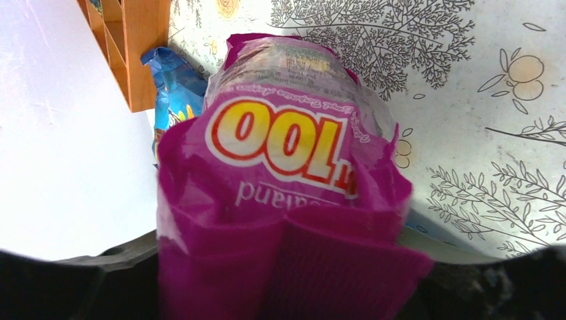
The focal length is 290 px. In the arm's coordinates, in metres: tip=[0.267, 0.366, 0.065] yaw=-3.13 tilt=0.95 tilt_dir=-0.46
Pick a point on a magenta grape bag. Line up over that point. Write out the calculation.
Magenta grape bag: pixel (286, 190)
Where the gripper would land: (357, 164)
Gap right in the image ≈ 0.047 m, ignoring height (the point only appears left of the landing spot because of the viewpoint)
Gap up in the image ≈ 0.044 m, ignoring height (the point only appears below the landing spot because of the viewpoint)
Image right, in the arm's axes = (cos(yaw), sin(yaw)) = (cos(-3.13), sin(-3.13)) = (-1.000, -0.012)
Image up, in the arm's axes = (-sin(yaw), cos(yaw)) = (0.012, -1.000)
Move = gap right × image right + gap up × image up = 0.047 × (-1.000, -0.012) + 0.044 × (0.012, -1.000) = (-0.046, -0.045) m
Goal = tip + move = (0.267, 0.366) + (-0.046, -0.045) = (0.221, 0.321) m
Length of the move = √((-0.046)² + (-0.045)²) = 0.064 m
Already lined up (within 0.02 m)? 0.064 ≥ 0.02, so no
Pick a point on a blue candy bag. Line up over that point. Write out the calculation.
Blue candy bag: pixel (181, 87)
Where the gripper would land: (357, 164)
Gap right in the image ≈ -0.181 m
Gap up in the image ≈ 0.021 m
Image right, in the arm's axes = (cos(yaw), sin(yaw)) = (cos(-3.13), sin(-3.13)) = (-1.000, -0.012)
Image up, in the arm's axes = (-sin(yaw), cos(yaw)) = (0.012, -1.000)
Move = gap right × image right + gap up × image up = -0.181 × (-1.000, -0.012) + 0.021 × (0.012, -1.000) = (0.181, -0.019) m
Goal = tip + move = (0.267, 0.366) + (0.181, -0.019) = (0.448, 0.347) m
Length of the move = √(0.181² + (-0.019)²) = 0.182 m
Already lined up (within 0.02 m)? 0.182 ≥ 0.02, so no
